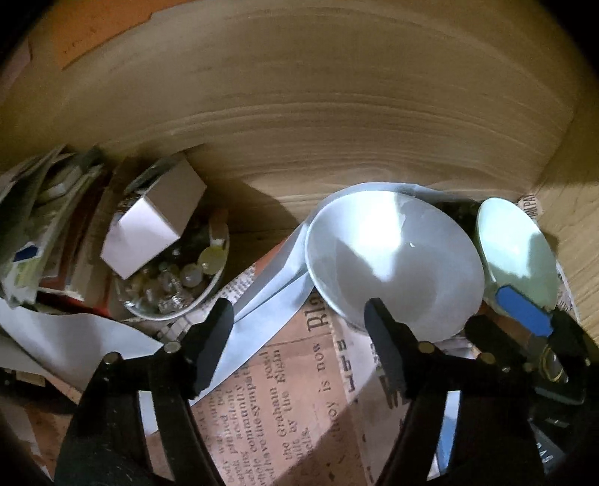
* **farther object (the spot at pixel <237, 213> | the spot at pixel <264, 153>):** The spot at pixel <237, 213>
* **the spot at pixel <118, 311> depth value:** 5.1 inches
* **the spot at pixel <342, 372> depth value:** 5.4 inches
